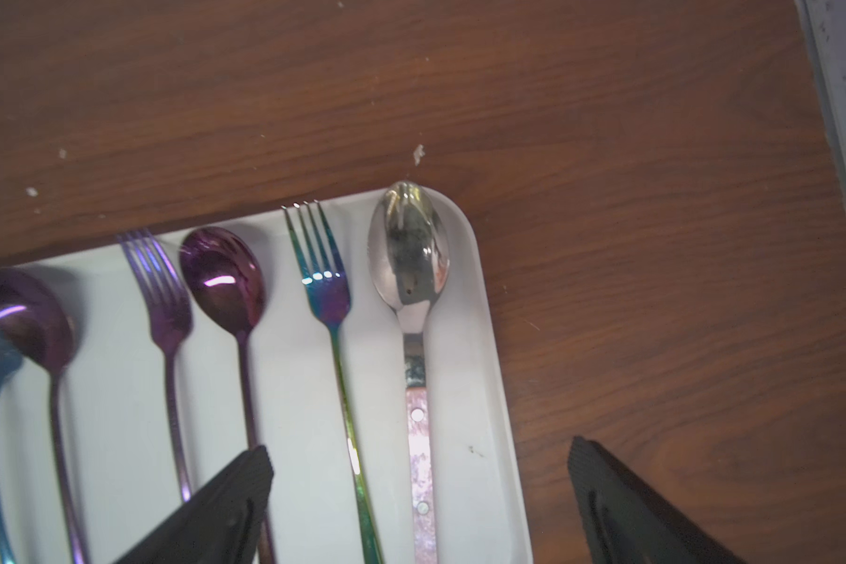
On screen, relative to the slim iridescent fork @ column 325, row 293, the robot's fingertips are lower.
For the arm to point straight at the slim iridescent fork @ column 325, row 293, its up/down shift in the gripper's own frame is 0.6 centimetres up.
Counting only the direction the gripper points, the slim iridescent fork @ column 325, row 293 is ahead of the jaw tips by 9.0 centimetres.
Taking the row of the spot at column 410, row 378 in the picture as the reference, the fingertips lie below it.
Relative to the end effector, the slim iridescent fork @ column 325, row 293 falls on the left.
